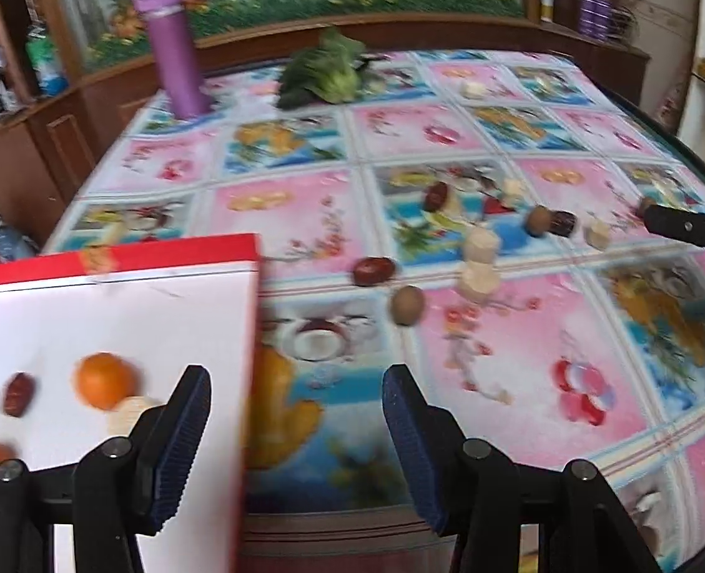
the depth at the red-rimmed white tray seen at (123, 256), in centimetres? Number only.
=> 22.9
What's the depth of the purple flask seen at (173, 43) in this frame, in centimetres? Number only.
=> 39.8
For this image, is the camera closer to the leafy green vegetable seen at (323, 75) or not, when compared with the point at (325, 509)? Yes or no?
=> no
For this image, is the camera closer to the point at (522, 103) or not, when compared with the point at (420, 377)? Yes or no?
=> no
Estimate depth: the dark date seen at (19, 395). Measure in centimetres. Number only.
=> 15.7
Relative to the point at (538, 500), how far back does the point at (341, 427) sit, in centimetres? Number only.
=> 11.3
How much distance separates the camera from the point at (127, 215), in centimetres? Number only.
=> 31.4
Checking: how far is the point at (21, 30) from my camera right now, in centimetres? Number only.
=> 79.0
